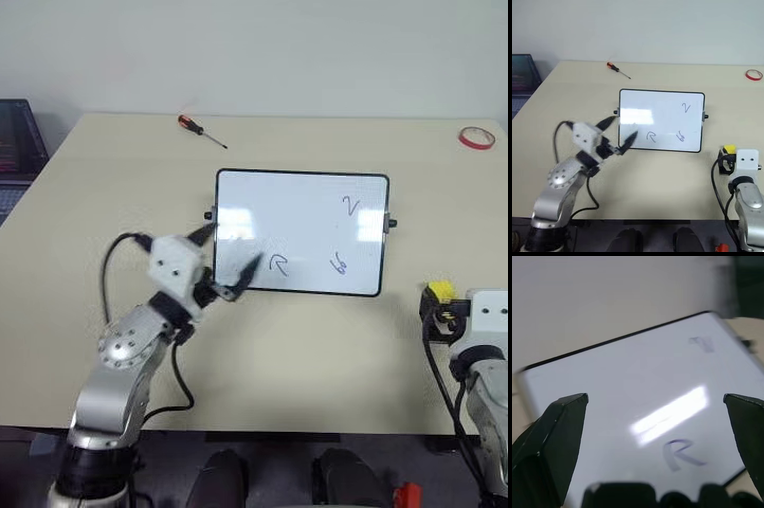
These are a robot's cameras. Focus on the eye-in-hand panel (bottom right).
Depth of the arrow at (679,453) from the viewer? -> 23.9 centimetres
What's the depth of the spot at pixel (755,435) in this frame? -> 7.9 centimetres
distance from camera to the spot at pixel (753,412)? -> 8.1 centimetres
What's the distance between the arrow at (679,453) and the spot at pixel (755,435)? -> 17.3 centimetres
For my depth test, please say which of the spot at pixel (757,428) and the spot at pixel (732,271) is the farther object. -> The spot at pixel (732,271)
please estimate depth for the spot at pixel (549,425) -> 6.6 centimetres
